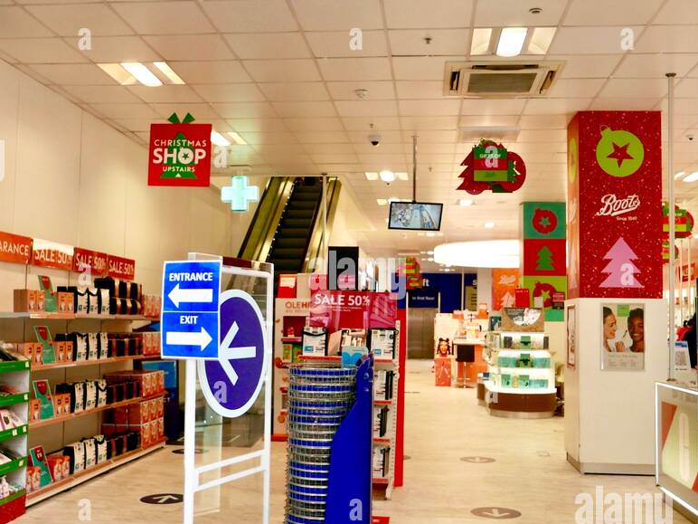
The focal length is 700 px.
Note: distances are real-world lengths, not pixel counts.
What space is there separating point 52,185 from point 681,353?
6762mm

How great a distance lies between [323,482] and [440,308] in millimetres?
29613

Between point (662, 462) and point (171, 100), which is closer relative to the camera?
point (662, 462)

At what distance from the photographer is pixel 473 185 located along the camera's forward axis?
25.8 feet

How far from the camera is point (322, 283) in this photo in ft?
29.9

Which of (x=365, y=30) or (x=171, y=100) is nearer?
(x=365, y=30)

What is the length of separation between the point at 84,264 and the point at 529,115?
5141mm

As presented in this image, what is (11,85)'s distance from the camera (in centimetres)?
658

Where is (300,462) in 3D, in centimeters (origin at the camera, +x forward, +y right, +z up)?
(364, -26, -107)

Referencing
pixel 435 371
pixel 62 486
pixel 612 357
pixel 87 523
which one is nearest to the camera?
pixel 87 523

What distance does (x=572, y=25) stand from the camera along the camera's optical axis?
225 inches

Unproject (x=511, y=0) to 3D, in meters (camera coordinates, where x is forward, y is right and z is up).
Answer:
(5.30, 1.20, 1.91)

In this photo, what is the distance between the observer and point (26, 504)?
19.1 feet

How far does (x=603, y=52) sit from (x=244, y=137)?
15.3ft

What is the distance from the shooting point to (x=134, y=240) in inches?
363

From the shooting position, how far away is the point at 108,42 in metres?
6.15

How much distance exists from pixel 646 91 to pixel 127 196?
244 inches

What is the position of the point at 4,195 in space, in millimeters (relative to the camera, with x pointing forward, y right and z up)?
(6355, -3080, 579)

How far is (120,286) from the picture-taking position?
7.92 m

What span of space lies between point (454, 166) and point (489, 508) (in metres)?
5.91

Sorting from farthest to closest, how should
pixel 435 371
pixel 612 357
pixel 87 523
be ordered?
1. pixel 435 371
2. pixel 612 357
3. pixel 87 523

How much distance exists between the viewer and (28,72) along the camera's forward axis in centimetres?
680

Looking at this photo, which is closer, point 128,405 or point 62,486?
point 62,486
